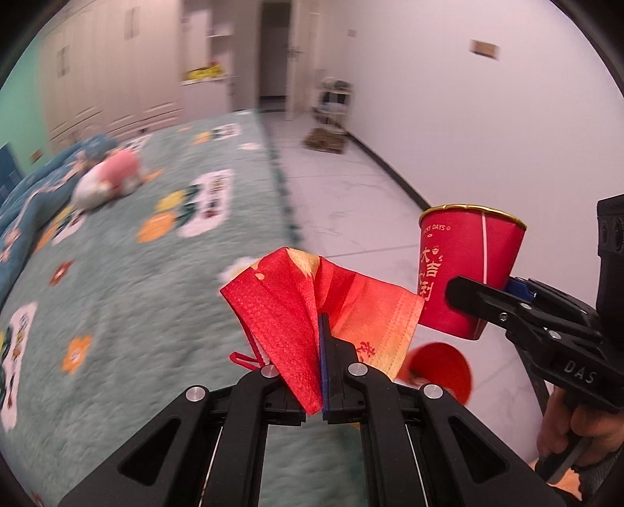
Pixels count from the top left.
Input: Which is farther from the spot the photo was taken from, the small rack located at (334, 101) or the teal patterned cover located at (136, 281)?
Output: The small rack
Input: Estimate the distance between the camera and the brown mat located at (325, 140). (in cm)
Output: Approximately 201.5 cm
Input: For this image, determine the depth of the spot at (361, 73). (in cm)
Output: Approximately 168.6 cm
